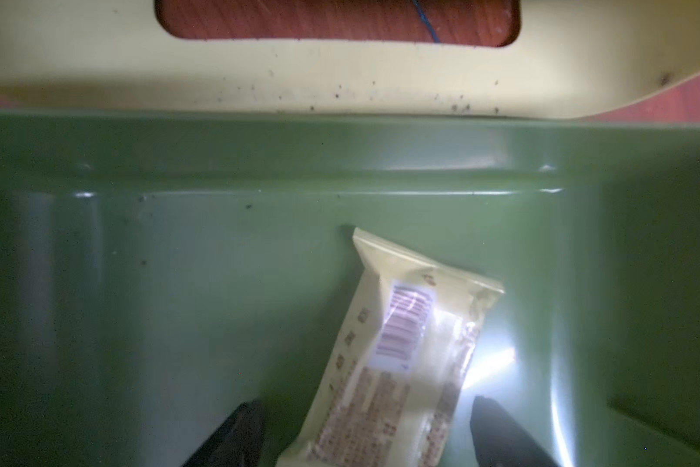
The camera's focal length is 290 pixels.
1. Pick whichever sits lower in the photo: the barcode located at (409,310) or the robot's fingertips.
the robot's fingertips
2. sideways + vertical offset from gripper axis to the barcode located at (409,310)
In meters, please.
right 0.013 m; up 0.024 m
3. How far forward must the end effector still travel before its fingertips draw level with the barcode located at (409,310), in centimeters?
~1.5 cm
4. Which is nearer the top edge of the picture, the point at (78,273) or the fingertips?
the point at (78,273)
